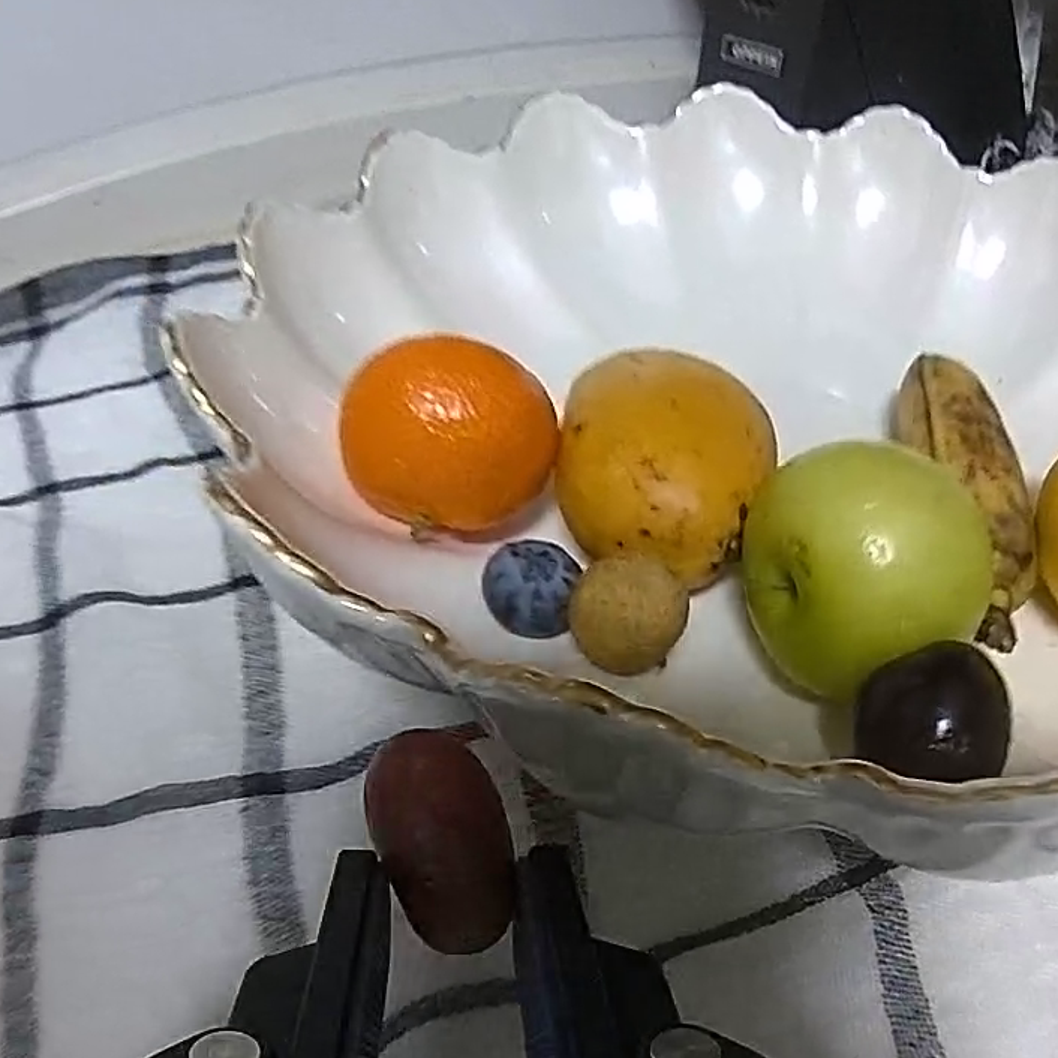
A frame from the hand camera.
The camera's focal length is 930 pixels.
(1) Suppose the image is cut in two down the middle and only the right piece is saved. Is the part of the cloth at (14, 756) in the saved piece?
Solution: no
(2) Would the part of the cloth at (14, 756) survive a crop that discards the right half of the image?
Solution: yes
